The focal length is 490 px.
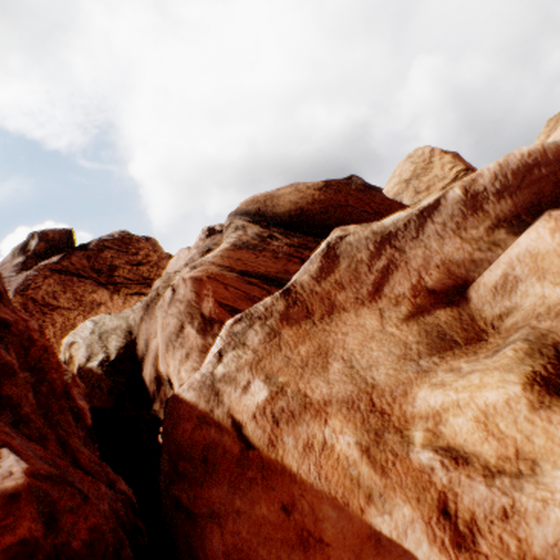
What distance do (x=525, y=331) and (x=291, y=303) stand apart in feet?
10.1

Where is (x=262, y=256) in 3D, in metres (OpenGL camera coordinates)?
(-0.44, 0.53, -12.57)

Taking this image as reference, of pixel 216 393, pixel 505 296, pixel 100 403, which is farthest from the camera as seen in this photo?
pixel 100 403

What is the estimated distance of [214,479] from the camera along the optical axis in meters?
5.29

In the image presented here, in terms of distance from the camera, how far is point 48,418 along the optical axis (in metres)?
7.05

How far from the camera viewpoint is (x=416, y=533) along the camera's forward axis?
4057 millimetres

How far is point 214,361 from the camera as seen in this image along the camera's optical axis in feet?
21.6

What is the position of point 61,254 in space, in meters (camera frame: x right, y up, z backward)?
(-16.77, 1.72, -38.51)

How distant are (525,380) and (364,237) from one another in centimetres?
291

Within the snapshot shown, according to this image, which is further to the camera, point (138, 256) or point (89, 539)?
point (138, 256)

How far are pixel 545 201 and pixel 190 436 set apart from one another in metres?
4.84

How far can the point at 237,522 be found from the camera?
191 inches

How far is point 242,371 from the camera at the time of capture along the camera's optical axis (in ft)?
20.5

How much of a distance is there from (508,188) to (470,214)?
18.6 inches

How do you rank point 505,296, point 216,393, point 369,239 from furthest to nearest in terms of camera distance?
point 369,239, point 216,393, point 505,296

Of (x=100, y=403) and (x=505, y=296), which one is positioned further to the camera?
(x=100, y=403)

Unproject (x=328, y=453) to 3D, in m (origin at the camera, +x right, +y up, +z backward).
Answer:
(0.50, -1.80, -4.86)

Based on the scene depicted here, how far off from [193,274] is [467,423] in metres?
7.17

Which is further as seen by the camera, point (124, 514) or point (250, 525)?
point (124, 514)

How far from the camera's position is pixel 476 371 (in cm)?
471

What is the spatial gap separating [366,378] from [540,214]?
2.58 metres

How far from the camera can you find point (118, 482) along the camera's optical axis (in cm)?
718

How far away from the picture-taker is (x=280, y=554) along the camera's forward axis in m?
4.48
